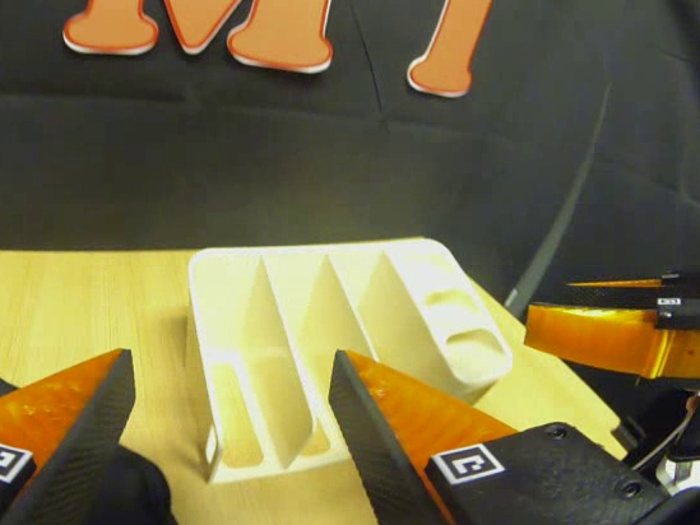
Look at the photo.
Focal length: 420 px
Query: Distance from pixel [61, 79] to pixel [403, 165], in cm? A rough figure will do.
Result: ~59 centimetres
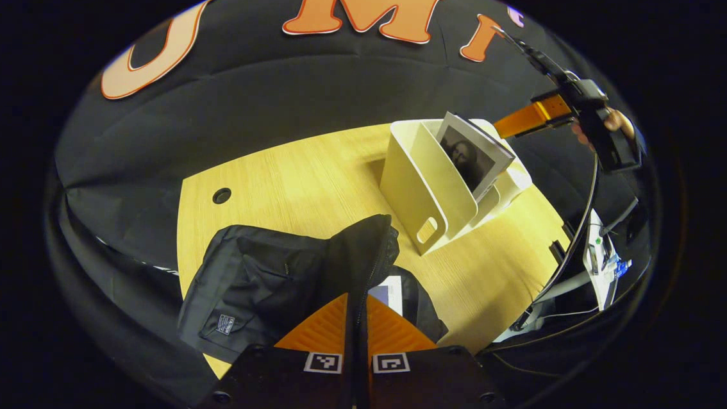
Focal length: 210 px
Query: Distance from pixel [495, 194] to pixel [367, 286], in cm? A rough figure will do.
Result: ~37 centimetres
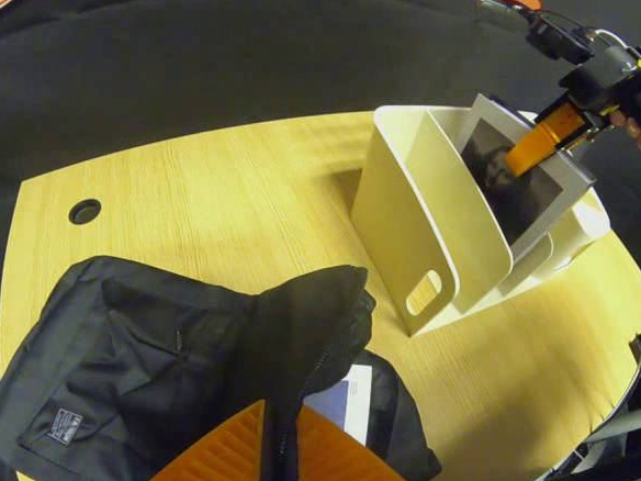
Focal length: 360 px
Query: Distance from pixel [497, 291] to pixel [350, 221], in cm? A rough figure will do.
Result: ~25 centimetres
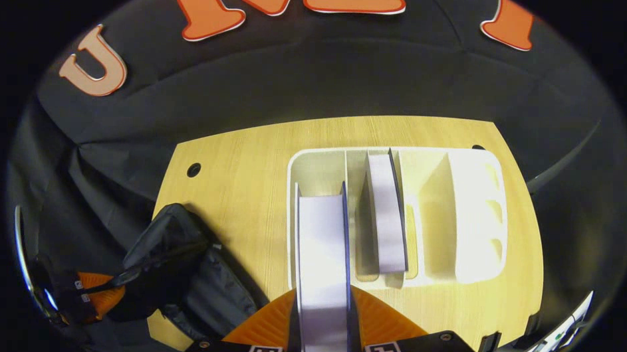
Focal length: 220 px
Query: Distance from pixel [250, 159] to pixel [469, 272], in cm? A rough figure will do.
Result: ~57 centimetres
